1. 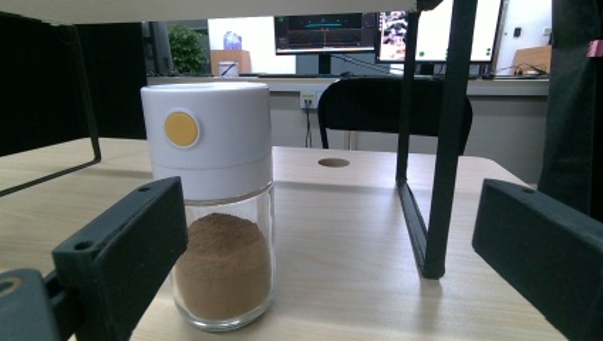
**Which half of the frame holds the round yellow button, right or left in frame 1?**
left

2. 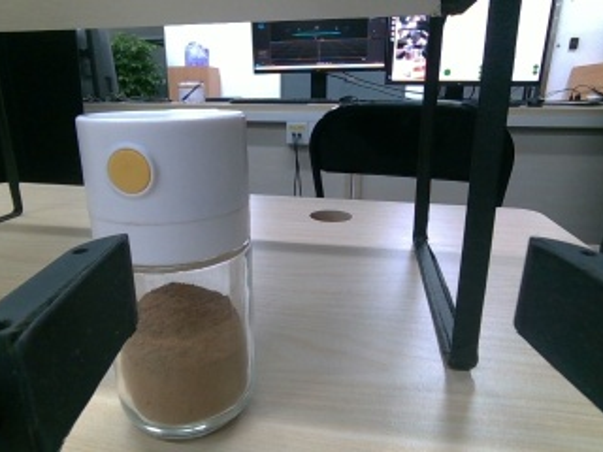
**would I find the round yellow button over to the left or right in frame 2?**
left

